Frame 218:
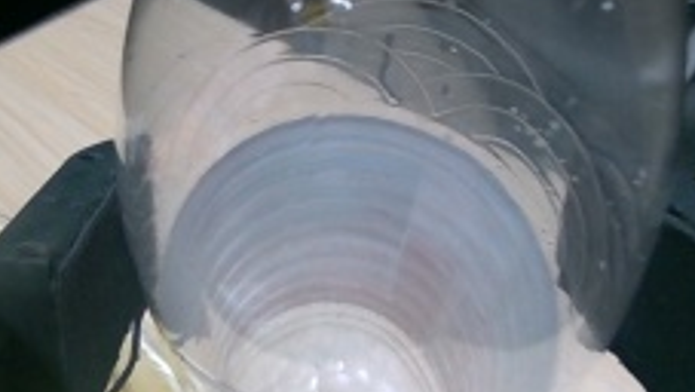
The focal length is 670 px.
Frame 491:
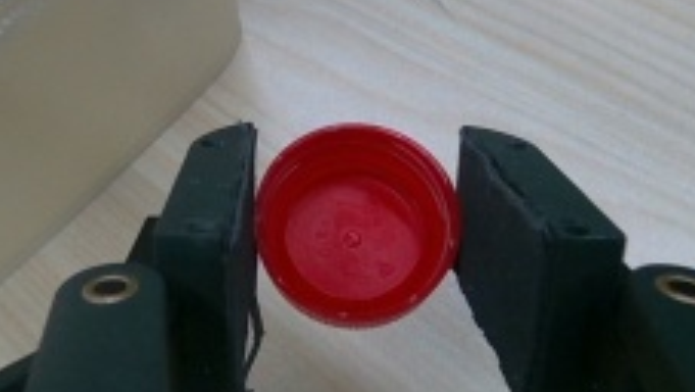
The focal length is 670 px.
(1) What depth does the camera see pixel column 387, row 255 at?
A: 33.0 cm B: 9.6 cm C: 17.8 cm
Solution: B
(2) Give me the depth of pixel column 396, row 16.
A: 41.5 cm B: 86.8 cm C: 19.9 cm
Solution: C
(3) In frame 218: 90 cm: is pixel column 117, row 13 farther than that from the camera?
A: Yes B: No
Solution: B
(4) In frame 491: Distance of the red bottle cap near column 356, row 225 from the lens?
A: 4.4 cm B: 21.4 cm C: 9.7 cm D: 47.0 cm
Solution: C
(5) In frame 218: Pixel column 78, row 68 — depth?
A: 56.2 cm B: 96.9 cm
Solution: A
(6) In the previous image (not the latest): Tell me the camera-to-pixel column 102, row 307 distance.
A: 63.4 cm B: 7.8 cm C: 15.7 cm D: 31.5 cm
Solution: B
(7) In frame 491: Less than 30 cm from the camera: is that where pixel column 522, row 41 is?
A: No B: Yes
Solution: B
